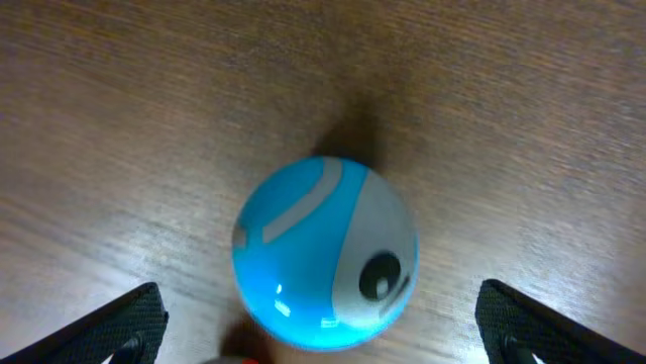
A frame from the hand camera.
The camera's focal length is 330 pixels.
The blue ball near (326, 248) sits 0.021m from the gripper's fingertips.
